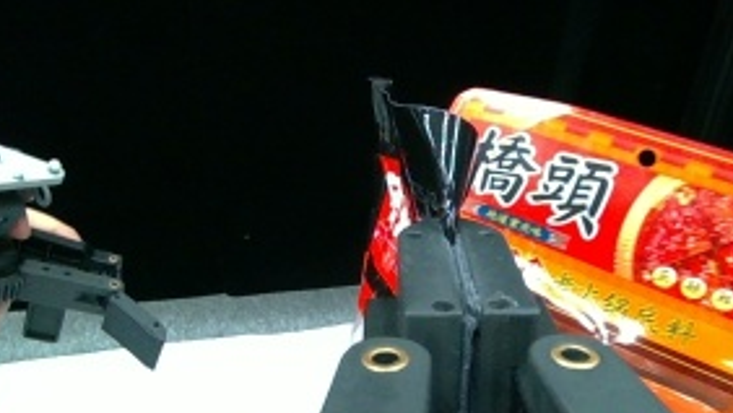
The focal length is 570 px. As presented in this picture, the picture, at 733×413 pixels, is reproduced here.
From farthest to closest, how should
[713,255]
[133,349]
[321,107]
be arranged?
[321,107], [133,349], [713,255]

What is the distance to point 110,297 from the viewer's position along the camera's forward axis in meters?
0.303

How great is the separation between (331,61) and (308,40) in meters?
0.059

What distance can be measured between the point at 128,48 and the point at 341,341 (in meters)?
0.761

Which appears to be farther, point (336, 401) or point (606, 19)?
point (606, 19)

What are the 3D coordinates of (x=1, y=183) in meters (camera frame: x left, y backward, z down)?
(0.171, -0.275, -0.011)

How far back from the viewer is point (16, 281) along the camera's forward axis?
11.43 inches

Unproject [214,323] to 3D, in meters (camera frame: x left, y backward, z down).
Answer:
(0.334, -1.264, 0.260)

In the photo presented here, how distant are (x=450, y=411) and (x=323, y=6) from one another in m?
1.040

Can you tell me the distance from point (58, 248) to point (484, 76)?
3.333 ft

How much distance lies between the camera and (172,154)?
1.110 meters

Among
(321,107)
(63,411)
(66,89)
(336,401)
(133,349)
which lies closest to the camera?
(336,401)

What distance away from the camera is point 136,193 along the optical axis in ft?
3.716

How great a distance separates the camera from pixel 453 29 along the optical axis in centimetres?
112.4

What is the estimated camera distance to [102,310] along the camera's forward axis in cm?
30.4

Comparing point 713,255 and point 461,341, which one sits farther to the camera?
point 713,255

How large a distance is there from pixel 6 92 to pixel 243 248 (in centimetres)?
51.9

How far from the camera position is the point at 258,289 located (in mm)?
1337

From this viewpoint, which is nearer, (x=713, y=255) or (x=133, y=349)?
(x=713, y=255)

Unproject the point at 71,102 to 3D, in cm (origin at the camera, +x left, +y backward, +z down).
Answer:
(51.1, -101.7, -18.0)

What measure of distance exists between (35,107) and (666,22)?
1.274 metres

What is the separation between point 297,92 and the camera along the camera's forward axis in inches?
43.71

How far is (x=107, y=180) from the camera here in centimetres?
110.6
